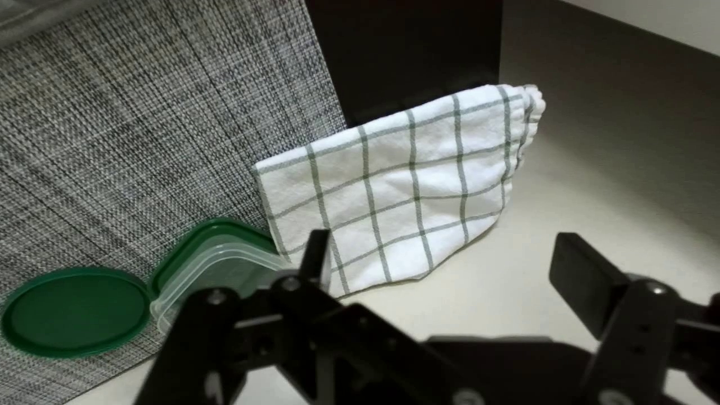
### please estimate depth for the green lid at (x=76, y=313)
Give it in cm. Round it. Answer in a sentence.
The camera is 29 cm from the green lid at (x=76, y=313).

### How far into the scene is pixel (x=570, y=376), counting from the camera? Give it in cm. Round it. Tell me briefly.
Close to 9 cm.

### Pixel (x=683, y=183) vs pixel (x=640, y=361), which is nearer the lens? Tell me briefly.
Pixel (x=640, y=361), I think.

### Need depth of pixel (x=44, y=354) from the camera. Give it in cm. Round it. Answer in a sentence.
The depth is 29 cm.

